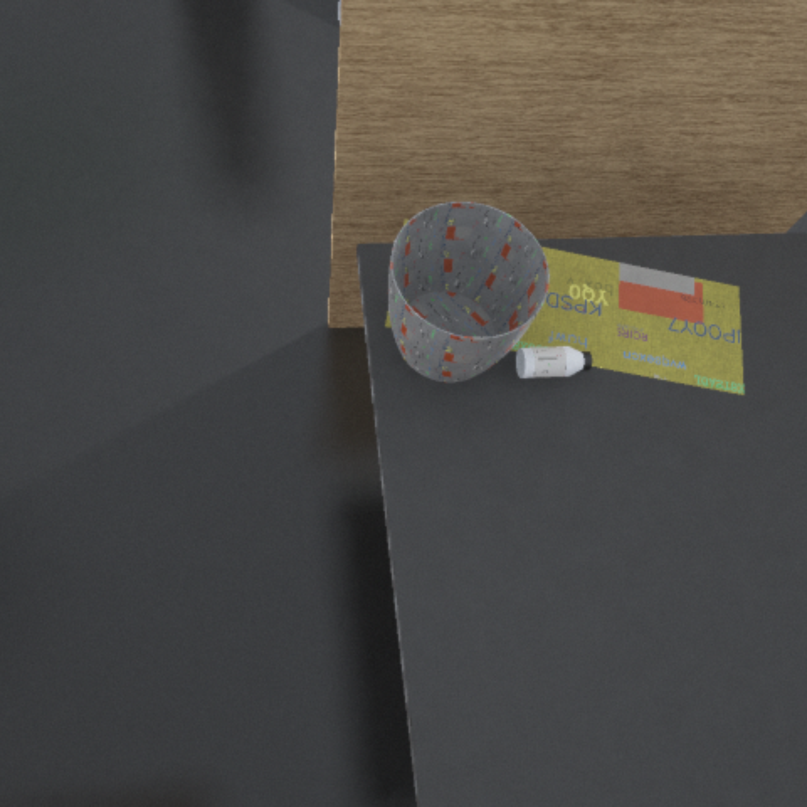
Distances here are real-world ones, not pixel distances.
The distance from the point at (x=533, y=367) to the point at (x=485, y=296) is 14.5 cm.
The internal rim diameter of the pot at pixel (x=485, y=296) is 21.1 cm.
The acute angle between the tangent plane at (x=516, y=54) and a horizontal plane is 90°.
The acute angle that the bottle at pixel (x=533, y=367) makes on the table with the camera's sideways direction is 5°.
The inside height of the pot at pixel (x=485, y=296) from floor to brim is 18.9 cm.
